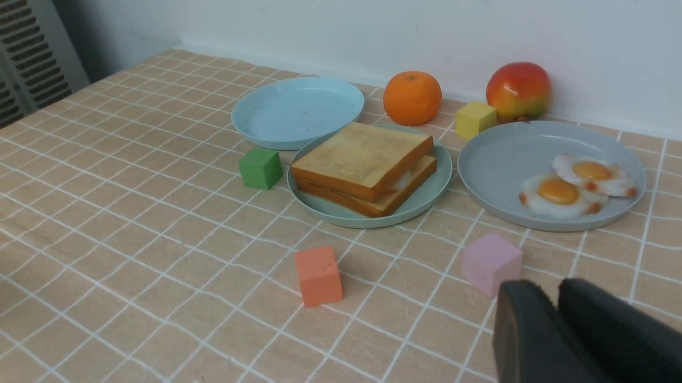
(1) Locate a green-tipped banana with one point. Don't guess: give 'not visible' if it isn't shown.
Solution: not visible
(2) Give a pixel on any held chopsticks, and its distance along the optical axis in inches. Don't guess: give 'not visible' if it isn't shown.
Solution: not visible
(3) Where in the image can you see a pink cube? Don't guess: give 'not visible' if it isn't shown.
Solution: (x=490, y=263)
